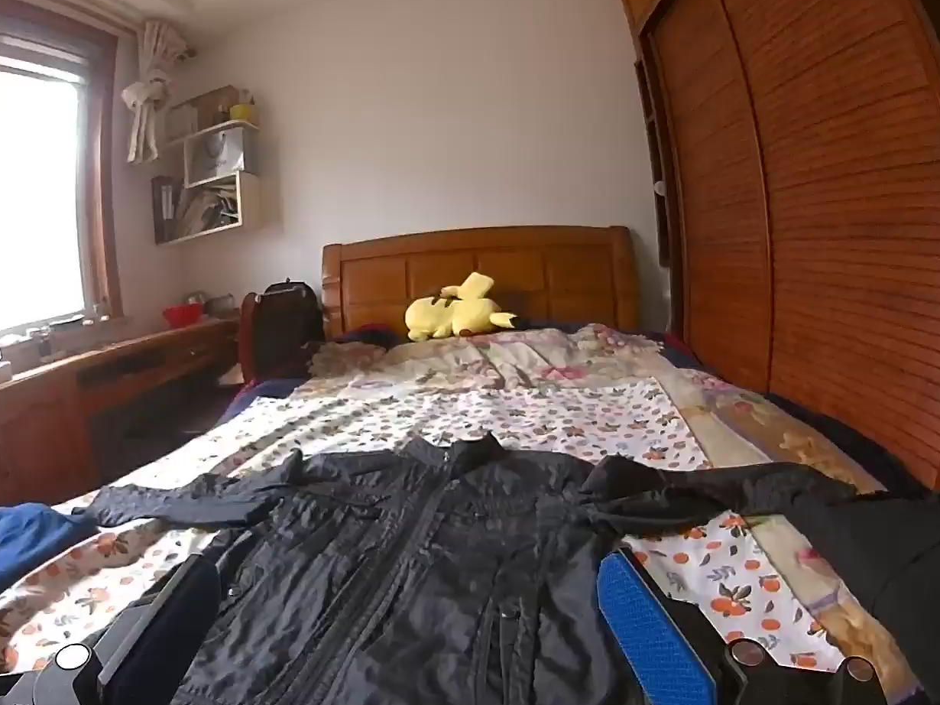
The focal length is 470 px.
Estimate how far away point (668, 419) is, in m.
0.87
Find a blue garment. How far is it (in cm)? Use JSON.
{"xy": [26, 536], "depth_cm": 53.9}
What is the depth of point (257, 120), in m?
2.06
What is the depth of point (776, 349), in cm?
92.2
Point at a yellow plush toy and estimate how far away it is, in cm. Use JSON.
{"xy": [463, 308], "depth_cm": 193.9}
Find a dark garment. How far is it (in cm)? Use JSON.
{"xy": [408, 643], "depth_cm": 39.0}
